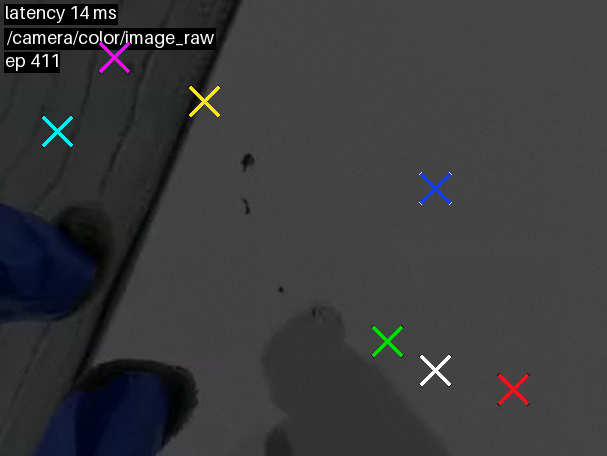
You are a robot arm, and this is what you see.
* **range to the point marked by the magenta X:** 21.8 cm
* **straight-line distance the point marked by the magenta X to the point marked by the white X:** 12.3 cm
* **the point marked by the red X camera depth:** 11.9 cm
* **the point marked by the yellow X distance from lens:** 18.9 cm
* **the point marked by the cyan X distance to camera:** 23.7 cm
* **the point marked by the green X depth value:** 13.6 cm
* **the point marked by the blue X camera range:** 13.6 cm
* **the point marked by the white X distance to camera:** 12.8 cm
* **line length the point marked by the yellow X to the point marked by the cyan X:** 6.3 cm
